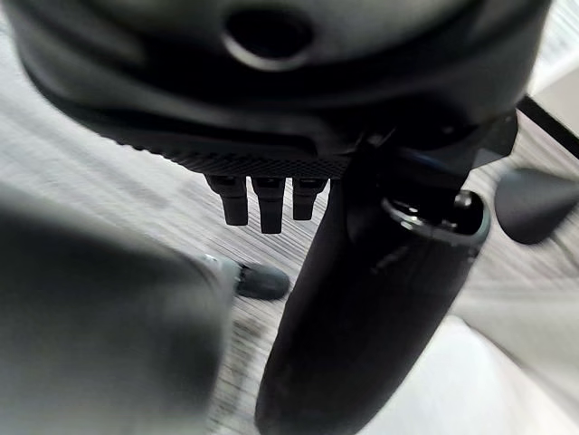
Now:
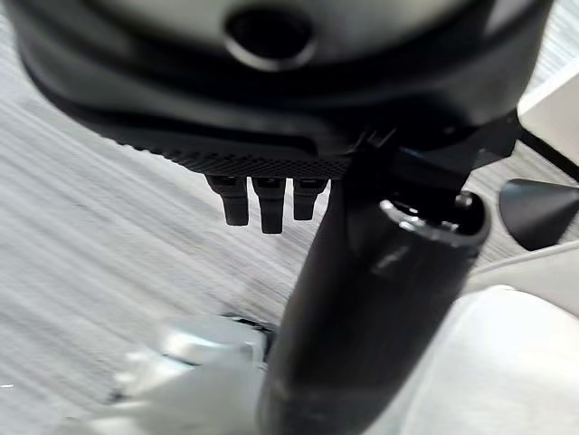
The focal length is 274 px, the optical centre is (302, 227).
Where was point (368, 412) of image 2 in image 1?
on the gripper
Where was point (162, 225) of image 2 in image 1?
[98, 219]
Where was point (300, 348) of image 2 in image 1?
on the gripper
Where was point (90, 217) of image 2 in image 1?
hidden
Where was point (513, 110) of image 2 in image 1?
on the gripper
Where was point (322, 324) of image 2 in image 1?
on the gripper
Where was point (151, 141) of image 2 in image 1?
on the gripper
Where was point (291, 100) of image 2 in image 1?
on the gripper
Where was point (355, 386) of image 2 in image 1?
on the gripper
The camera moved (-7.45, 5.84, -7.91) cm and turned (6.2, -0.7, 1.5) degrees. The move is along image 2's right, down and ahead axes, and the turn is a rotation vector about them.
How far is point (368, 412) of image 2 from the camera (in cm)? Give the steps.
Same point in image 1: it moves with the camera, so can't triangulate
Estimated depth ~ 9.1 cm
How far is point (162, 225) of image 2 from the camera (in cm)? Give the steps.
Same point in image 1: (98, 219)
Lens distortion: small
With the camera's turn undone = (98, 219) rotated by (-6.2, 0.7, -1.5) degrees = (103, 254)
Parallax in x = 103 - 162 = -59 px
Pixels from centre = 103 - 302 = -199 px
Depth = (focal length * move right - pixels from centre * move ahead) / parallax = (274 * (-7.45) - (-199) * (-7.91)) / (-59) = (-2041.3 - 1574.09) / (-59) = -3615.39 / (-59) = 61.3 cm
